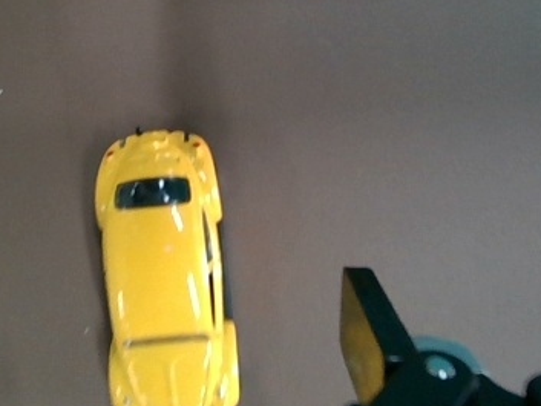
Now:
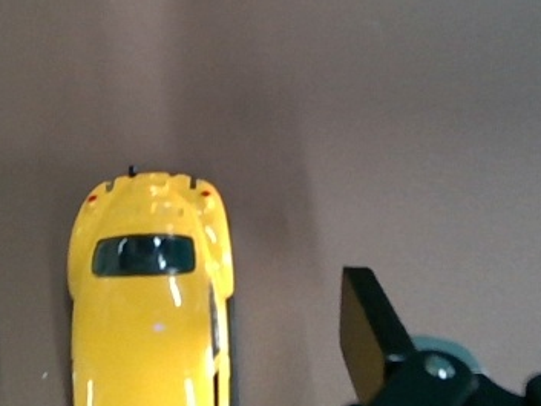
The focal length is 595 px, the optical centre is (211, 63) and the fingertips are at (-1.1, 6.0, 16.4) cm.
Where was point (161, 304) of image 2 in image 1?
[167, 229]
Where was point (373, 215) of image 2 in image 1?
[336, 171]
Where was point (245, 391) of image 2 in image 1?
[235, 286]
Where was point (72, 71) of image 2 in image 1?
[85, 67]
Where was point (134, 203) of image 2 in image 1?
[142, 155]
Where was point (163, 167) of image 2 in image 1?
[162, 126]
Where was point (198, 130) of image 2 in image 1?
[188, 104]
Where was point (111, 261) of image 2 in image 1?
[127, 199]
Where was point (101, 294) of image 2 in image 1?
[122, 224]
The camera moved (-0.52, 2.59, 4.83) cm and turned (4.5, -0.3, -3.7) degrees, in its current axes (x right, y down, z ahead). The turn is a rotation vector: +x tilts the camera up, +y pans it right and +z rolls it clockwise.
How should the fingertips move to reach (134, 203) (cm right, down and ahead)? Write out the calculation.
Same point in image 1: (142, 155)
Lens distortion: small
With the camera's turn undone = (142, 155) rotated by (-4.5, 0.3, 3.7) degrees = (137, 199)
Shift in y = 199 − 203 = -4 px, too small to triangulate
Depth by eye ≈ 15.5 cm
Right of the camera = (x − centre x) × depth / focal length = (134 − 211) × 15.5 / 595 = -2.0 cm
Down from the camera = (y − centre y) × depth / focal length = (203 − 63) × 15.5 / 595 = 3.6 cm
From the fingertips = (right, down, depth) − fingertips = (-2.0, 3.6, 15.5) − (-1.1, 6.0, 16.4) = (-0.9, -2.4, -0.9) cm
Would closing now pinch that exact spot? no
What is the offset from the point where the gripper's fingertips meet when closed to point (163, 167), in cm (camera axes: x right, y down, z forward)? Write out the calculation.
Same point in image 1: (162, 126)
Lens distortion: small
With the camera's turn undone = (162, 126) rotated by (-4.5, 0.3, 3.7) degrees = (159, 170)
Shift in x = 159 − 163 = -4 px, too small to triangulate
Depth by eye ≈ 18.4 cm
Right of the camera = (x − centre x) × depth / focal length = (163 − 211) × 18.4 / 595 = -1.5 cm
Down from the camera = (y − centre y) × depth / focal length = (167 − 63) × 18.4 / 595 = 3.2 cm
From the fingertips = (right, down, depth) − fingertips = (-1.5, 3.2, 18.4) − (-1.1, 6.0, 16.4) = (-0.4, -2.8, 2.0) cm
Would closing now pinch that exact spot? no
